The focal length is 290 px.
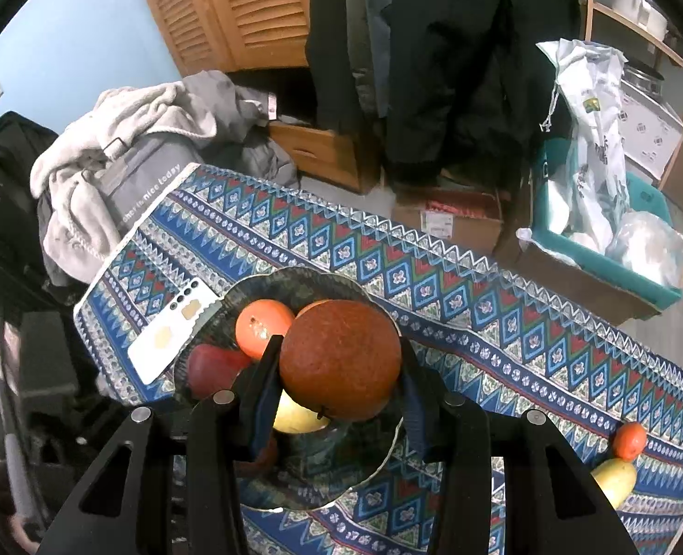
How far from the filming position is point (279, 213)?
15.21 inches

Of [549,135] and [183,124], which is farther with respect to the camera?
[183,124]

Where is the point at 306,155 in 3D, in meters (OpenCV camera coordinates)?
(-0.111, -0.384, 0.837)

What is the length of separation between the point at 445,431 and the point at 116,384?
1.359 feet

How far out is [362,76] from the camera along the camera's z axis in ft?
1.38

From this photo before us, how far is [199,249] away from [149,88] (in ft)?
1.31

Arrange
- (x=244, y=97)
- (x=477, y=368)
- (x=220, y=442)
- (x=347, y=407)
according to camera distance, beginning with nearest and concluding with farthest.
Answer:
(x=220, y=442)
(x=347, y=407)
(x=477, y=368)
(x=244, y=97)

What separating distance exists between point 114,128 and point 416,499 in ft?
2.30

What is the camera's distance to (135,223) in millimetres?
443

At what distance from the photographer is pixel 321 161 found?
2.686ft

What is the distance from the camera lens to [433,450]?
0.207 ft

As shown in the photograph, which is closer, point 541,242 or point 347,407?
point 347,407

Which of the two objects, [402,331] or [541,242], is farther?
[541,242]

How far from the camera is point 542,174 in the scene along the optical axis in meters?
0.37

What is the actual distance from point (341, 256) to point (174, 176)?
40.9cm

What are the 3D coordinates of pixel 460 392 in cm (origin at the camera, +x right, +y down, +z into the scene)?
(10.8, 10.3, 22.7)

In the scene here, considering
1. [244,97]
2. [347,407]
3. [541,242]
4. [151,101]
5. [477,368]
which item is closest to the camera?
[347,407]

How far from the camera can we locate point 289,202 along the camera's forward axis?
0.39 metres

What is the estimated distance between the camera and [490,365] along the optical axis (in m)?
0.23

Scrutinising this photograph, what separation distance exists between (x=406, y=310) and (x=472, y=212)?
0.46 meters

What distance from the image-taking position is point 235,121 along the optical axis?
2.137 ft

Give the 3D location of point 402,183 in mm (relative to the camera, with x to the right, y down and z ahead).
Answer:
(168, -256, 738)

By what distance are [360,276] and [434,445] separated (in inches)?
10.56
